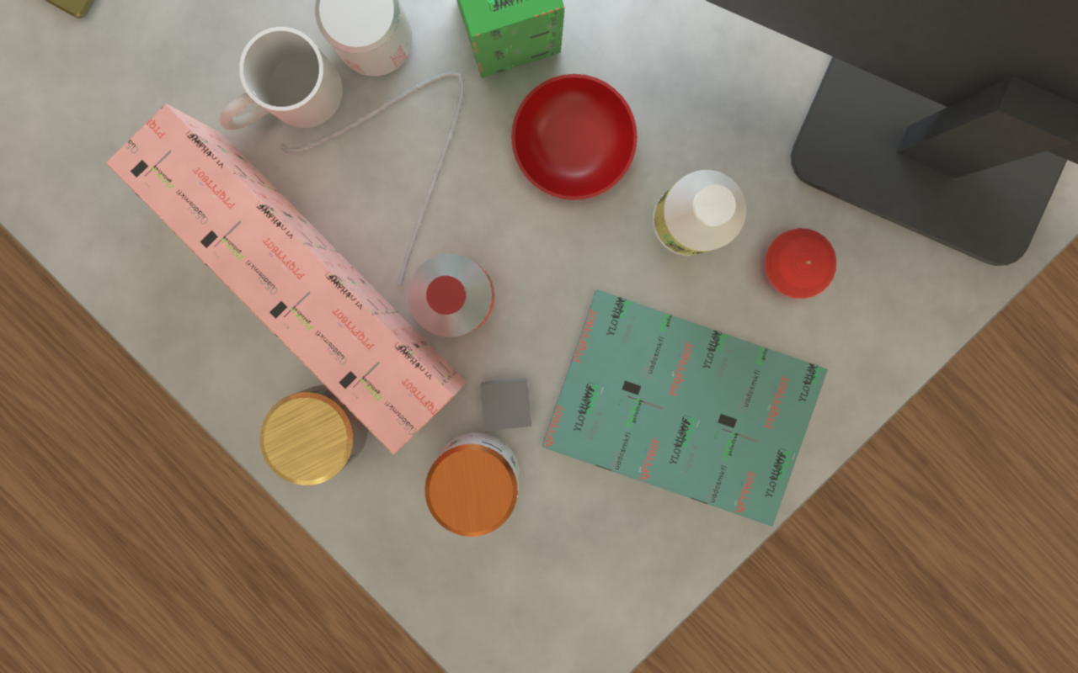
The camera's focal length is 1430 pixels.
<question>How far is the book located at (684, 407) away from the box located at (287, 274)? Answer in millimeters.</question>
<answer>About 370 mm.</answer>
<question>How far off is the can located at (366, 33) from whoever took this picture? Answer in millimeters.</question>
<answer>About 1109 mm.</answer>
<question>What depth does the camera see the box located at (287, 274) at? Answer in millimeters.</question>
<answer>About 1049 mm.</answer>
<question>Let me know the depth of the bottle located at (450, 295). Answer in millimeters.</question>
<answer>About 1087 mm.</answer>
